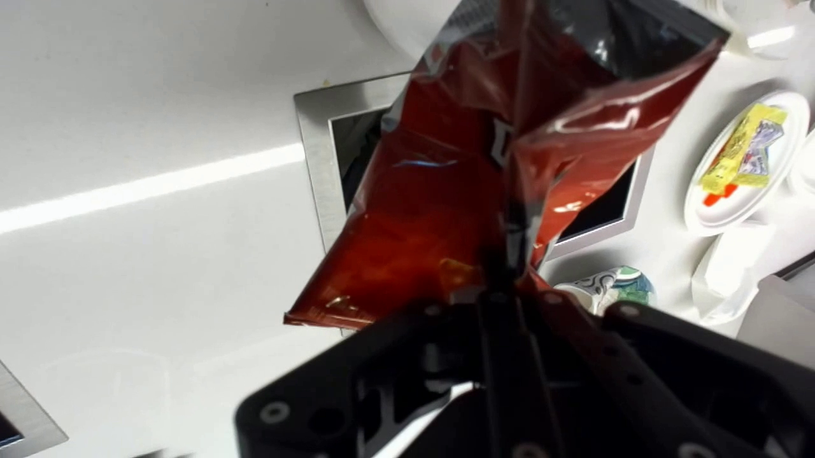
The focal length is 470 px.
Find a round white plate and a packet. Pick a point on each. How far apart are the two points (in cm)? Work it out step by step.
Round white plate: pixel (708, 220), depth ≈ 47.6 cm
Packet: pixel (552, 81), depth ≈ 11.3 cm
Gap in the image plane ≈ 27.0 cm
Depth gap = 47.6 - 11.3 = 36.3 cm
Total distance = sqrt(gap in the image plane^2 + depth gap^2) = sqrt(27.0^2 + 36.3^2) = 45.2 cm
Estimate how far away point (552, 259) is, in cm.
42.1
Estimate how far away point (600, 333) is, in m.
0.104
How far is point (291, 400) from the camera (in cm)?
8.8
